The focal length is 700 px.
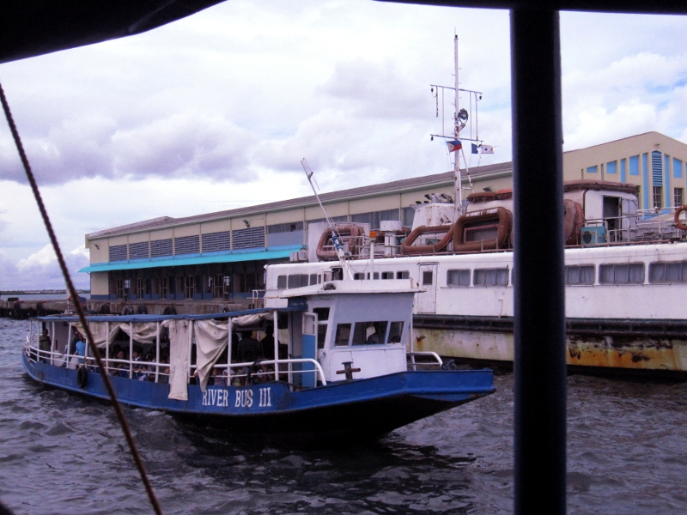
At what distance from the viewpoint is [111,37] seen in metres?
2.35

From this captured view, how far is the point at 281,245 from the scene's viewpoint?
1940 inches

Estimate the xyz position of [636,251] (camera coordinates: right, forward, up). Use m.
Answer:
(8.40, 20.17, 0.16)

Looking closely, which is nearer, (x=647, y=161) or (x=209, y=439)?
(x=209, y=439)

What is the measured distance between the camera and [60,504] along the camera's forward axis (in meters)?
11.1

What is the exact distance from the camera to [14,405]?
784 inches

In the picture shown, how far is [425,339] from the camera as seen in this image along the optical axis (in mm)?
25031

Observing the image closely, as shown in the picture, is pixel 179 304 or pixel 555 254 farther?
pixel 179 304

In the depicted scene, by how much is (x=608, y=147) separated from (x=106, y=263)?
48.3 metres

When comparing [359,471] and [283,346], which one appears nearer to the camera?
[359,471]

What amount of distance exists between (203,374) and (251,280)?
3854 cm

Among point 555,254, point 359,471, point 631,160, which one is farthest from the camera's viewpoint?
point 631,160

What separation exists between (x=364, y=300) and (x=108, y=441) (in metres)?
6.47

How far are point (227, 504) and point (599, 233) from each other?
55.6ft

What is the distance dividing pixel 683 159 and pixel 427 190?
1360 cm

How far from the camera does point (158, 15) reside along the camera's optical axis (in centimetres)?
220

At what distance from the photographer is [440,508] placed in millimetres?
10430

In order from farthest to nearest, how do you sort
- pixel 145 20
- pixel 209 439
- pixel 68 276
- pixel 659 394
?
pixel 659 394 → pixel 209 439 → pixel 68 276 → pixel 145 20

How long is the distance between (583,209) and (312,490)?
16551 millimetres

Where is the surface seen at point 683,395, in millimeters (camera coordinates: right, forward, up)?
(8343, 17297, -3386)

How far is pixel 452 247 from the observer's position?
27.1 metres

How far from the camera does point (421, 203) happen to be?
31406mm

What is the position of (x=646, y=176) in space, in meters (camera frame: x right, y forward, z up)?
(15.41, 35.84, 4.13)
